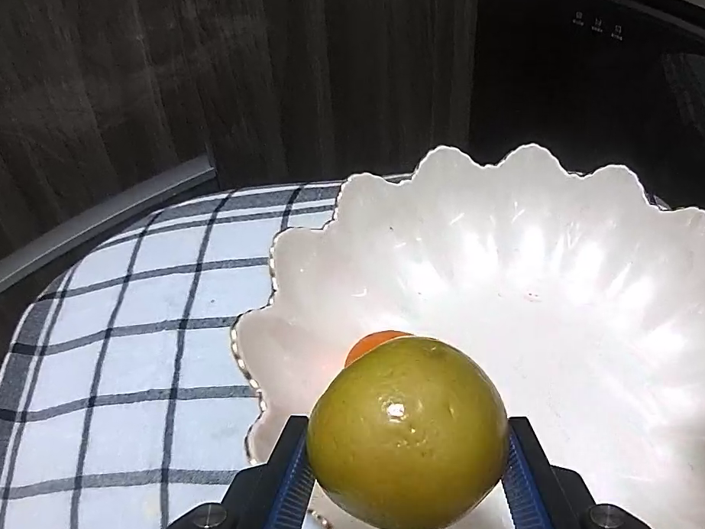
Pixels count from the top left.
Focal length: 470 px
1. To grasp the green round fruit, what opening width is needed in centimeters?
4.4 cm.
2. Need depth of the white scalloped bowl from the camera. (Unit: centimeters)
28.7 cm.
